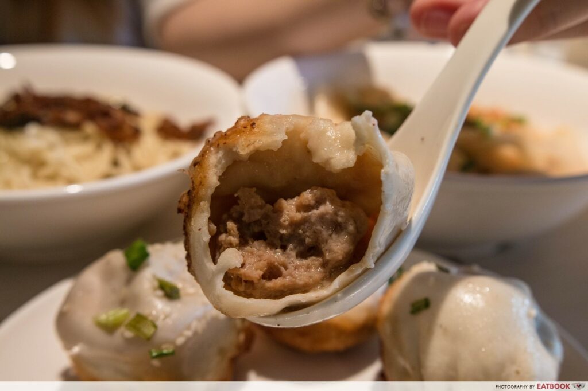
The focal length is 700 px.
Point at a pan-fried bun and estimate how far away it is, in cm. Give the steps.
Pixel: (290, 210)
Endpoints: (188, 263), (403, 155)
Size in pixels = sqrt((403 - 188)^2 + (263 - 155)^2) = 241 px
Actual size ≈ 5.4 cm
Depth = focal length * actual size / size in pixels = 700 * 5.4 / 241 = 15.7 cm
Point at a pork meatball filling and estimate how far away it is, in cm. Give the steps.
Pixel: (290, 241)
Endpoints: (216, 258), (368, 223)
Size in pixels = sqrt((368 - 216)^2 + (258 - 223)^2) = 156 px
Actual size ≈ 3.5 cm
Depth = focal length * actual size / size in pixels = 700 * 3.5 / 156 = 15.7 cm
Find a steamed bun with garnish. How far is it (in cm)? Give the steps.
Pixel: (147, 320)
Endpoints: (64, 302), (246, 344)
Size in pixels = sqrt((246 - 64)^2 + (344 - 302)^2) = 187 px
Actual size ≈ 5.2 cm
Depth = focal length * actual size / size in pixels = 700 * 5.2 / 187 = 19.5 cm
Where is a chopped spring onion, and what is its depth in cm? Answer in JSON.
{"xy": [112, 319], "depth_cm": 19.3}
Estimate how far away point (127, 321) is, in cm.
19.3
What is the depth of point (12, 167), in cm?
28.7
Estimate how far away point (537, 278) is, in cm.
25.3
